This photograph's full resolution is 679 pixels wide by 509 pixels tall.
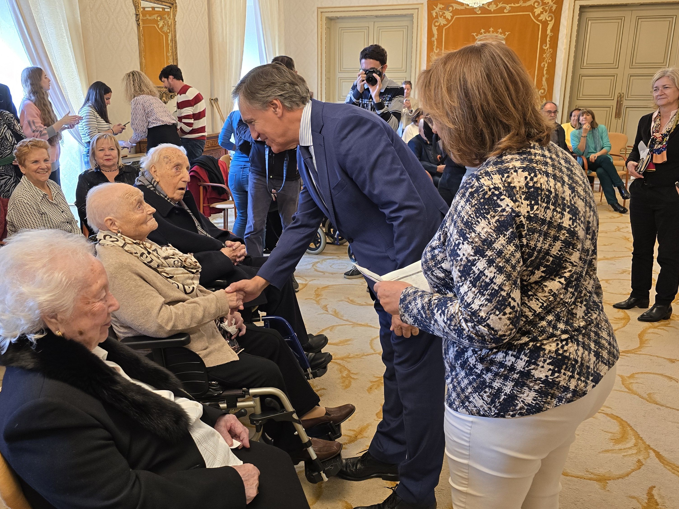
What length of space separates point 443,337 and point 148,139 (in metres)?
4.47

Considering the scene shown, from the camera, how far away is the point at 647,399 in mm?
2749

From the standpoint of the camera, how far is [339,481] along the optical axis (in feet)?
7.07

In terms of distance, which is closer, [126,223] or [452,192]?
[126,223]

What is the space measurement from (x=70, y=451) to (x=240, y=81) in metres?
1.24

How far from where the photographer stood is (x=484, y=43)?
45.9 inches

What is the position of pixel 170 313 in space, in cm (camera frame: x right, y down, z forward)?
(-55, 19, 190)

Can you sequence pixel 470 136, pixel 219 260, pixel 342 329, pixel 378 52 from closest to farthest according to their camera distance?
1. pixel 470 136
2. pixel 219 260
3. pixel 342 329
4. pixel 378 52

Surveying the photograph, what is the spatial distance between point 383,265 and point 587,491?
1141mm

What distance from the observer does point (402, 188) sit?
1698mm

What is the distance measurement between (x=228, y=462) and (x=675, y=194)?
3207 millimetres

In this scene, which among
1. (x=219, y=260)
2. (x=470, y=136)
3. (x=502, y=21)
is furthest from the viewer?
(x=502, y=21)

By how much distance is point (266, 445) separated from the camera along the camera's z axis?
155cm

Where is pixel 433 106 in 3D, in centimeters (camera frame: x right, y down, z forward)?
(19, -29, 116)

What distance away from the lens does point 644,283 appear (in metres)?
3.87

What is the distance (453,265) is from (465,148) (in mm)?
244

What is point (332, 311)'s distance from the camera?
3925 millimetres

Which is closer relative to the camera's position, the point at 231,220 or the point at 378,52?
the point at 378,52

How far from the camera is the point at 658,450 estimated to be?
2.34 meters

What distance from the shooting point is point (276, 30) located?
9.55 metres

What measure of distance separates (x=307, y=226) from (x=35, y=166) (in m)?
1.98

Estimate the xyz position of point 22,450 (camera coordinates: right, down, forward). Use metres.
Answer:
(-0.59, 0.36, 1.07)

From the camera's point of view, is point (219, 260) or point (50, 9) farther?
point (50, 9)
